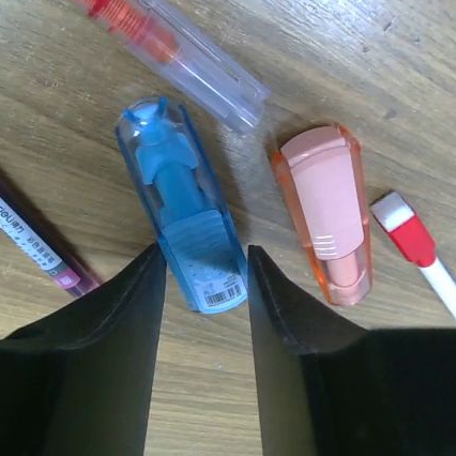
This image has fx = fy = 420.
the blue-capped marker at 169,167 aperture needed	23mm
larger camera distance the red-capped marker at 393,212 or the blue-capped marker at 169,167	The red-capped marker
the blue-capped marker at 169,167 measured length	73mm
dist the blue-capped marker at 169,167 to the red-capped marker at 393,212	84mm
